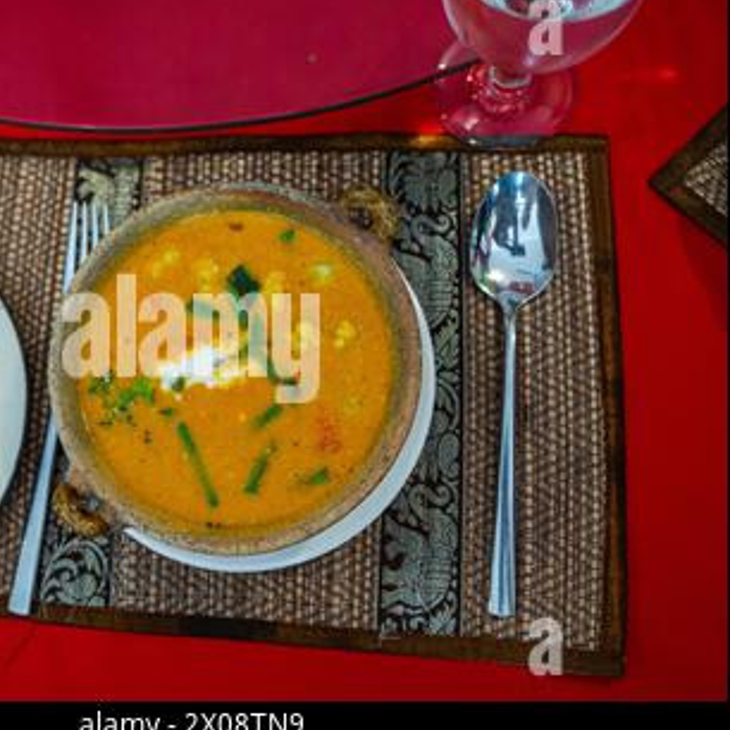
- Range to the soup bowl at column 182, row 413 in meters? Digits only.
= 0.61
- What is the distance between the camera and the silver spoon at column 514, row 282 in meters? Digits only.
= 0.63
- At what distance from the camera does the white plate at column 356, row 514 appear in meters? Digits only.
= 0.61
